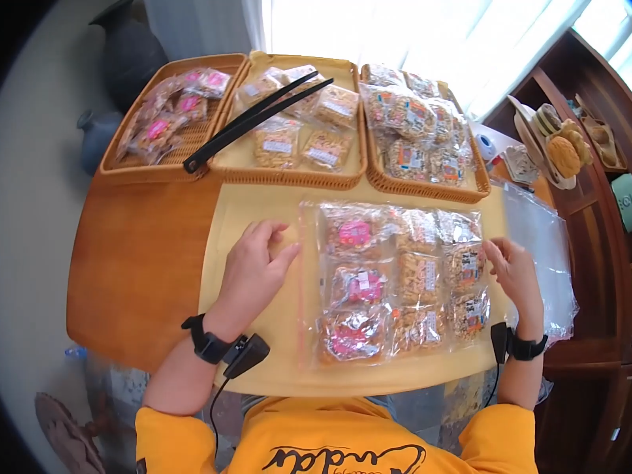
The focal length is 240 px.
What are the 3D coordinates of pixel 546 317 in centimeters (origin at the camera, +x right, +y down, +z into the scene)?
(50.3, 17.7, 32.8)

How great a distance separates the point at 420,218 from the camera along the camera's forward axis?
1.139 feet

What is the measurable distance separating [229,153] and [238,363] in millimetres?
316

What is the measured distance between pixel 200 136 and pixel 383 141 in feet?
1.091

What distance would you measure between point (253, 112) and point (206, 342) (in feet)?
1.077

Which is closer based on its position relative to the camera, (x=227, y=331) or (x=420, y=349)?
(x=227, y=331)

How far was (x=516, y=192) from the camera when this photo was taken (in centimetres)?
39.4

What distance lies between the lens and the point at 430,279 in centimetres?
32.3

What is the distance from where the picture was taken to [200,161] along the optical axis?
320mm

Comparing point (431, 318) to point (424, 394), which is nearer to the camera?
point (431, 318)

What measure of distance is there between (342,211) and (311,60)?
1.220 feet

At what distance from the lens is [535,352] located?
0.697ft

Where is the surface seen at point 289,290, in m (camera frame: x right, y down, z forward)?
(-0.037, 0.072, 0.327)

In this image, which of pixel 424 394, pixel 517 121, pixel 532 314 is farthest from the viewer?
pixel 424 394

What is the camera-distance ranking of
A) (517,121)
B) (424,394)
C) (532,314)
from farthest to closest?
(424,394), (517,121), (532,314)

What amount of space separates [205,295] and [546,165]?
0.635 metres

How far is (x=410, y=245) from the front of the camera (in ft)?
1.114

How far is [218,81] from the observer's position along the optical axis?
15.27 inches

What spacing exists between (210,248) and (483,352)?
0.475 m

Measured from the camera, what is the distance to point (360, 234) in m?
0.339

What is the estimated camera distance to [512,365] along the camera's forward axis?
0.777ft

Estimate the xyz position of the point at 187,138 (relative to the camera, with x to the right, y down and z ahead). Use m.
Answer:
(-0.243, -0.183, 0.381)
